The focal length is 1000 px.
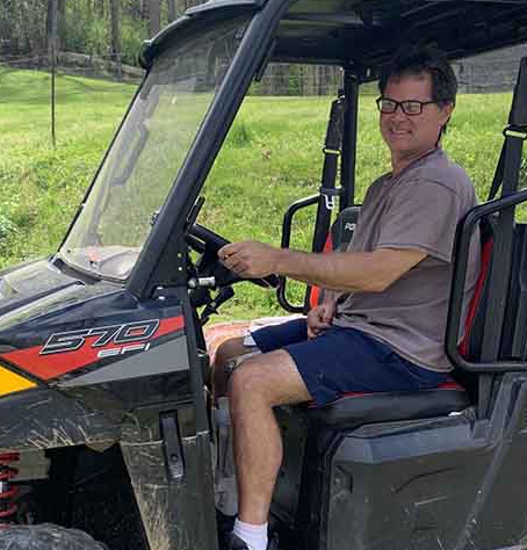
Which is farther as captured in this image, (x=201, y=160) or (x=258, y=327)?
(x=258, y=327)

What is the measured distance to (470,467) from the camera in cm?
320

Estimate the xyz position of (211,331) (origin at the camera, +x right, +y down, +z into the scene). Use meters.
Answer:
(-0.22, 0.24, 4.23)

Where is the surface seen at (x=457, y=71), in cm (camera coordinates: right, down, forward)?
(68, -71, 356)

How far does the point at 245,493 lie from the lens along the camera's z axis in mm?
3115

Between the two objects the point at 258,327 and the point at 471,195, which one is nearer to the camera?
the point at 471,195

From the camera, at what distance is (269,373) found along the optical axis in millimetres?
3148

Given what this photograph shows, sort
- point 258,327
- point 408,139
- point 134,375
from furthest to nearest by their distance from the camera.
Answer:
point 258,327 > point 408,139 > point 134,375

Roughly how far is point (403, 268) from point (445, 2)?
35.1 inches

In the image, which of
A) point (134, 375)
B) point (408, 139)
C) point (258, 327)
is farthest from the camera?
point (258, 327)

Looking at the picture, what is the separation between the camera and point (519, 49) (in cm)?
351

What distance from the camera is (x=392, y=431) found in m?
3.17

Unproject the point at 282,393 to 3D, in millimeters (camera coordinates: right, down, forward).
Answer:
(61, 377, 3145)

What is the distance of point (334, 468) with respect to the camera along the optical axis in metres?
3.14

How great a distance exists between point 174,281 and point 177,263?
0.05 meters

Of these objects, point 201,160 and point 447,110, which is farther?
point 447,110

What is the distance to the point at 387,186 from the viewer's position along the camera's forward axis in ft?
11.3

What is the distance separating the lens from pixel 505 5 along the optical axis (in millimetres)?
3302

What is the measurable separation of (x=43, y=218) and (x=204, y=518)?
10.6m

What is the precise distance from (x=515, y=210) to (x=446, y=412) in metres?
0.70

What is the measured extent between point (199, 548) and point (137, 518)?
0.28 metres

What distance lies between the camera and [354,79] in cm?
427

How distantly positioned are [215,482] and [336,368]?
0.57 meters
